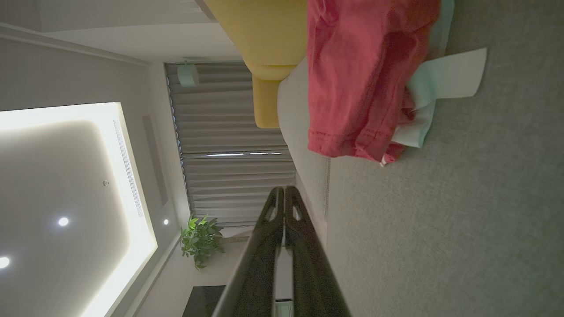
Could you estimate how far the garment at (361,75) is from the camera? In meters, please. 0.15
What's the depth to point (227,13)? In meters, please. 0.54
How far do you reckon the garment at (361,75) is from point (135,147)? In meters, please. 3.53
Depth of point (243,211) from the viewer? In meters, please. 4.17
If you measured from the camera, would point (227,260) or point (437,56) be closer? point (437,56)
distance from camera to point (380,184)? In meters, please. 0.21
